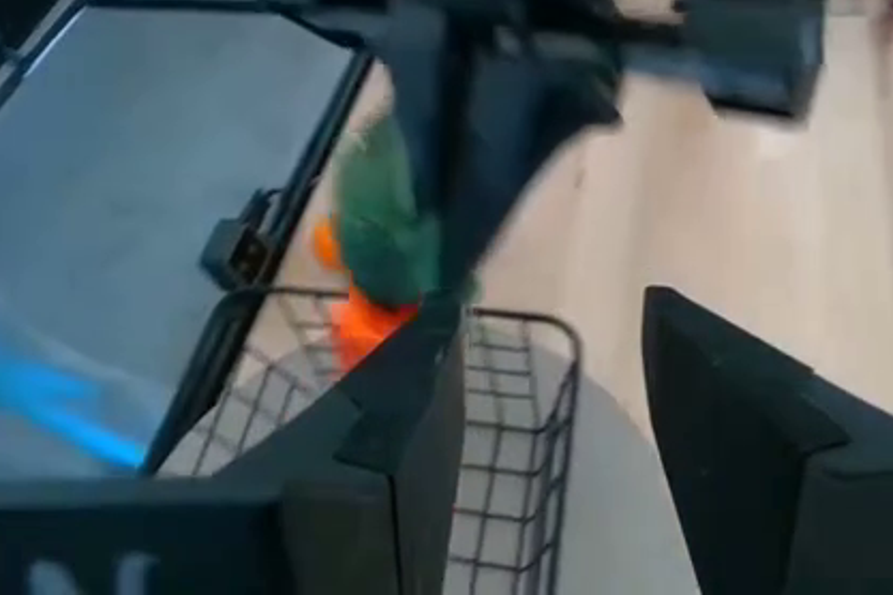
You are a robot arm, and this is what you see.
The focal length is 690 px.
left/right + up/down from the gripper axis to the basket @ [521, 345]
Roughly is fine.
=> It's 2 centimeters right and 22 centimeters down in the gripper's frame.
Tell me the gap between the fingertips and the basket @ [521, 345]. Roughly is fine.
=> 41 centimeters from the fingertips.
